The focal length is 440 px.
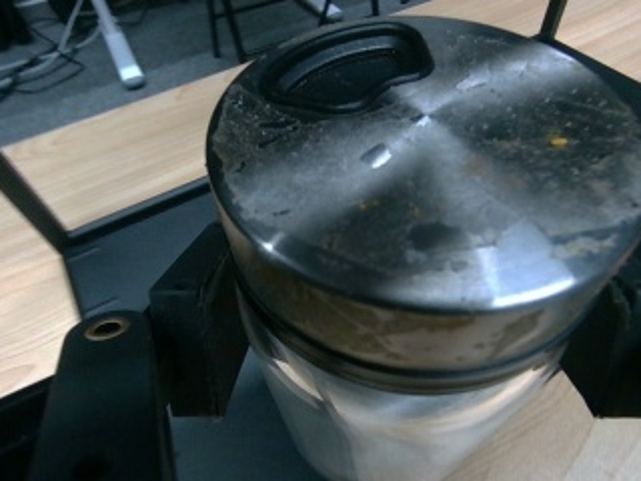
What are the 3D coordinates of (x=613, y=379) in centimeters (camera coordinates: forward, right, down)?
(7.5, 5.4, 2.6)

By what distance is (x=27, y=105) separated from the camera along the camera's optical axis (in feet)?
5.07

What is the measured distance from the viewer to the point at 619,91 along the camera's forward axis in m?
0.31

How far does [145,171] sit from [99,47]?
1843 mm

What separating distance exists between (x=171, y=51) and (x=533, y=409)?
1899 millimetres

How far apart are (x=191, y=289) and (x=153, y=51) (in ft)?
6.39

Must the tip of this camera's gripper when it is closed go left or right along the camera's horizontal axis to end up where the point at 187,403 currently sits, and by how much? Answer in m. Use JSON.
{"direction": "left", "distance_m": 0.043}

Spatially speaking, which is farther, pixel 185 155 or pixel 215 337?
pixel 185 155

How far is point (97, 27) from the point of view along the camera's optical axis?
6.148 ft

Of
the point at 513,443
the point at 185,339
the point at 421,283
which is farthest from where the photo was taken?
the point at 513,443

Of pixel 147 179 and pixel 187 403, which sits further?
pixel 147 179

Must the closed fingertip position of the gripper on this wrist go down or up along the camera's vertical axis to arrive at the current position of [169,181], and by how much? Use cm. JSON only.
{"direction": "up", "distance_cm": 4.4}

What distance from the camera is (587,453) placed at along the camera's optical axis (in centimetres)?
16.2

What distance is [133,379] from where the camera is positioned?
6.1 centimetres

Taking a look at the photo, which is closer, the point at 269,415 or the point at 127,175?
the point at 269,415

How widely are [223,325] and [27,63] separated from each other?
2037 millimetres

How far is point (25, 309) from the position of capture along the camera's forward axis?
0.728 ft

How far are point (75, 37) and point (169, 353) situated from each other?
7.107 feet

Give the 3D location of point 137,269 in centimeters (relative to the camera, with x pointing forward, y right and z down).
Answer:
(23.1, -9.4, 1.5)

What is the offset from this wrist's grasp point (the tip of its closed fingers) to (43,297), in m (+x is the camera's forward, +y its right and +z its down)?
(0.115, -0.157, 0.022)

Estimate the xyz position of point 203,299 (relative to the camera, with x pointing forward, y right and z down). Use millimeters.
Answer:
(75, -20, 10)

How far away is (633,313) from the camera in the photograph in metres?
0.07

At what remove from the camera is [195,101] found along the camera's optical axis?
33.6 centimetres

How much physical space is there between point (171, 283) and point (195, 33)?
6.659 ft

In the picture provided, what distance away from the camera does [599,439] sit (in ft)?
0.54

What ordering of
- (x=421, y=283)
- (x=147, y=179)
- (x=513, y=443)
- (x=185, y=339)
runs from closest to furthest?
(x=421, y=283), (x=185, y=339), (x=513, y=443), (x=147, y=179)

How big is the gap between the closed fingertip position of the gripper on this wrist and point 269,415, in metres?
0.10
